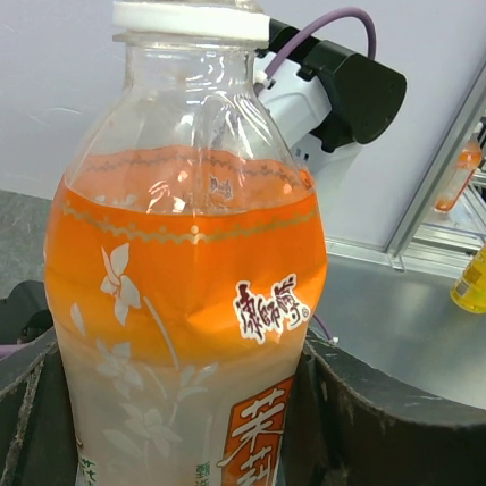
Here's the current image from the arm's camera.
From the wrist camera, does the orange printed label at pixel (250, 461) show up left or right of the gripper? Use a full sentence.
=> To reach the orange printed label at pixel (250, 461), the hand has to go right.
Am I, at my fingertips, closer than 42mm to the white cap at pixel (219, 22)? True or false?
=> False.
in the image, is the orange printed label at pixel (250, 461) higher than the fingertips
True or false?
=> False.
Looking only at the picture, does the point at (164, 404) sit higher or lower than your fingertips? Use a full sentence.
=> In the picture, the point at (164, 404) appears lower than the fingertips.
